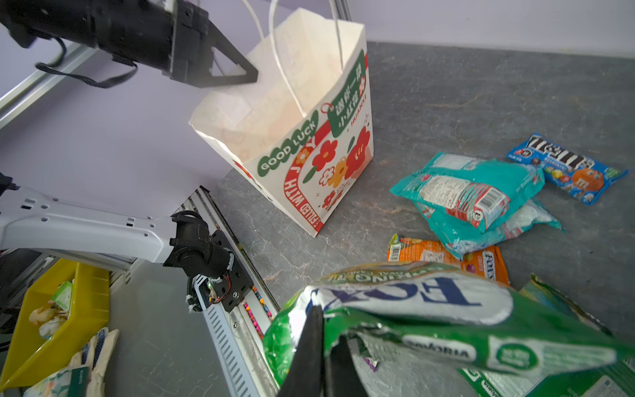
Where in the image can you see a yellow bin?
[51, 309]

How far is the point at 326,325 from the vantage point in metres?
0.079

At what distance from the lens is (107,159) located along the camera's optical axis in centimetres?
54.9

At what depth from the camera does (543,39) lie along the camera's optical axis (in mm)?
458

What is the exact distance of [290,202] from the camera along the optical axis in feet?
1.075

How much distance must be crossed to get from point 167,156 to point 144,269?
1.002 feet

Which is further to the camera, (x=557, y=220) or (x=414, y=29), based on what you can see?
(x=414, y=29)

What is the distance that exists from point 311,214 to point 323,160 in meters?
0.102

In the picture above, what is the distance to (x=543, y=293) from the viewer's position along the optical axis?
25.5cm

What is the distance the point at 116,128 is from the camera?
536 mm

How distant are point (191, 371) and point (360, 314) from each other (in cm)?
50.6

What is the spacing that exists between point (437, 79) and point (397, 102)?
0.335ft

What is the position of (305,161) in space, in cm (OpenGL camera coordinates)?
(-2.1, 3.8, -30.1)

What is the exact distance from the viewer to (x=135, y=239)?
35.3 centimetres

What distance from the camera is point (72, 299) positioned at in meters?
0.544

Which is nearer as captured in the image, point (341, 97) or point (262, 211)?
point (341, 97)

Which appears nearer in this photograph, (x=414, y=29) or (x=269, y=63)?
(x=269, y=63)

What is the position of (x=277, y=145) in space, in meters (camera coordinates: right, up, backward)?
(-0.049, 0.048, -0.252)
